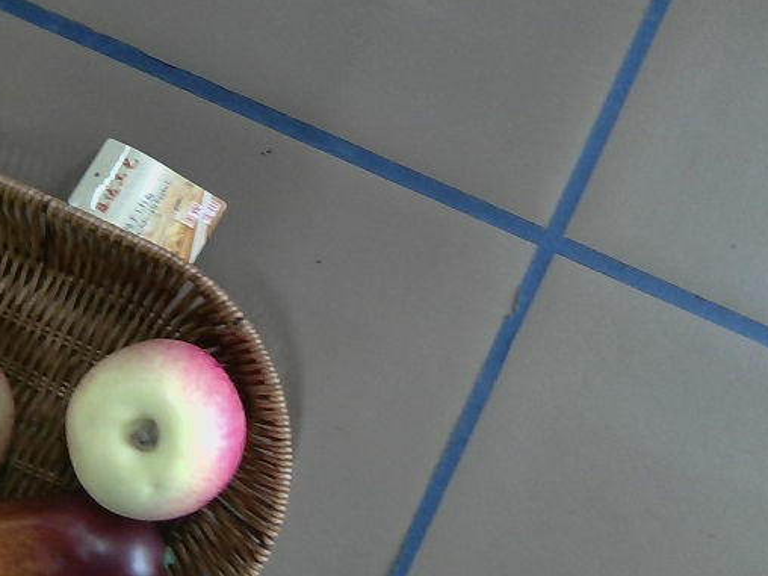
Let's figure out how wide the pink apple at <154, 419> is. Report lengths in cm.
=> 7.7
So how far away from us is the pink apple at <154, 419> in this picture? Report lengths in cm.
=> 29.6
